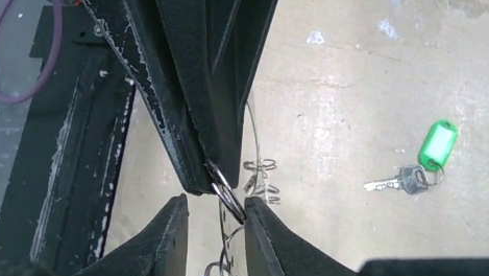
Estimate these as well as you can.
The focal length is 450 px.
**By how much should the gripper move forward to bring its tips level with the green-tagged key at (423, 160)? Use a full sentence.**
The forward distance from the fingertips along the gripper's axis to the green-tagged key at (423, 160) is 15.9 centimetres.

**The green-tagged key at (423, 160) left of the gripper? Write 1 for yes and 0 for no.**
0

